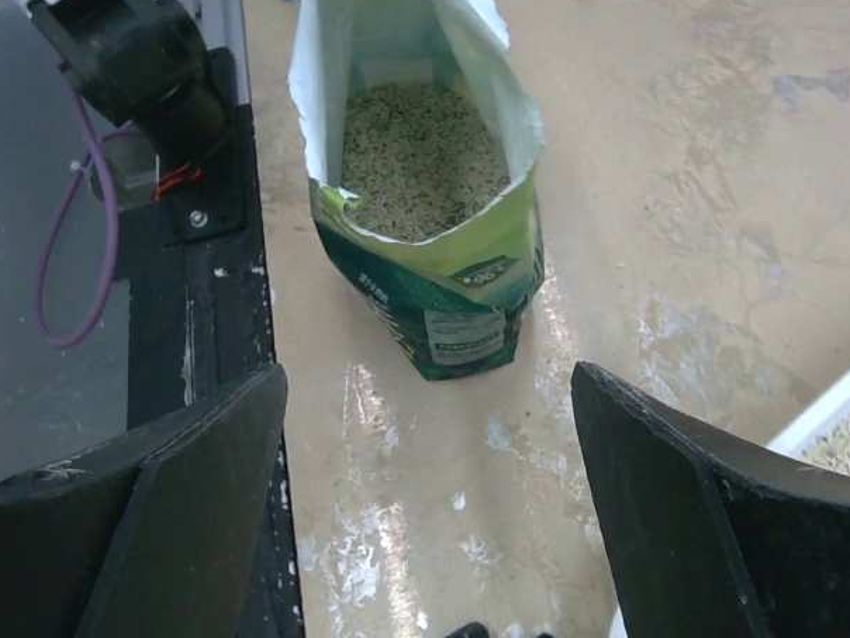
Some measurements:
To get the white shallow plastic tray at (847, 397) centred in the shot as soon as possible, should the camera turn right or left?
right

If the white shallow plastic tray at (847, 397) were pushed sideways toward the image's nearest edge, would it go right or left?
right

